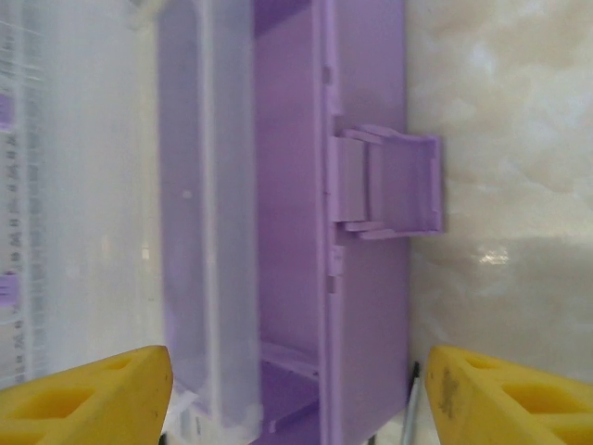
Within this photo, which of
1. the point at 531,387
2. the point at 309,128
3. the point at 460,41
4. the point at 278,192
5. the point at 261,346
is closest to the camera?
the point at 531,387

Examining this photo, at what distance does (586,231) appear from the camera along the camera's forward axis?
140 mm

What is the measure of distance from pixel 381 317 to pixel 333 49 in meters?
0.12

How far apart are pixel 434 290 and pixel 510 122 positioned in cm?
8.6

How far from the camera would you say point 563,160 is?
0.14m

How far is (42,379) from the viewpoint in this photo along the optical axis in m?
0.07

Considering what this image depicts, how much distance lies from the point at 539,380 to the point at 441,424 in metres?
0.03

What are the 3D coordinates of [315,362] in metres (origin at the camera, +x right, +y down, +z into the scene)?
(0.013, 0.092, 0.247)

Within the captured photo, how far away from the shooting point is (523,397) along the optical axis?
0.233 ft

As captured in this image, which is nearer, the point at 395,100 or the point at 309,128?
the point at 395,100

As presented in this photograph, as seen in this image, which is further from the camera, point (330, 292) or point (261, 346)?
point (261, 346)

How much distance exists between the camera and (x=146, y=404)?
8.0cm

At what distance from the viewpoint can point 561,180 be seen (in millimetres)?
146

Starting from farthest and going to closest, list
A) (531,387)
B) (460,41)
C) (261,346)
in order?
(261,346) → (460,41) → (531,387)

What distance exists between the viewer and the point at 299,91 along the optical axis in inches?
9.84

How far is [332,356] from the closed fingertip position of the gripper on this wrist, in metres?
0.05

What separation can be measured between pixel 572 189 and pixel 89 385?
17.3 centimetres

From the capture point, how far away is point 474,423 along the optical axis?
0.07 m

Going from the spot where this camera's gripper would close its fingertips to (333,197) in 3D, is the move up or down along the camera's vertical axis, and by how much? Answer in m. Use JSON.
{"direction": "up", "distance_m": 0.046}

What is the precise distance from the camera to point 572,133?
14.2cm

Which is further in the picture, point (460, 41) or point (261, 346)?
point (261, 346)

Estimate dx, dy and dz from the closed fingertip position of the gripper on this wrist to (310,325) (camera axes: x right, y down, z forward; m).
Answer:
(0.009, 0.033, 0.156)

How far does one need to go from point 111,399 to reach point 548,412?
83mm

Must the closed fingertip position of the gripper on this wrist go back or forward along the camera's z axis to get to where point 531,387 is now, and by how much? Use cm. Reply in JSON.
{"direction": "back", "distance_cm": 2.3}

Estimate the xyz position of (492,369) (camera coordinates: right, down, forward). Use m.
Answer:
(0.041, 0.030, 0.076)

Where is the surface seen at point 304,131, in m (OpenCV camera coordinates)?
(0.005, -0.065, 0.248)

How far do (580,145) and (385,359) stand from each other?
0.401 ft
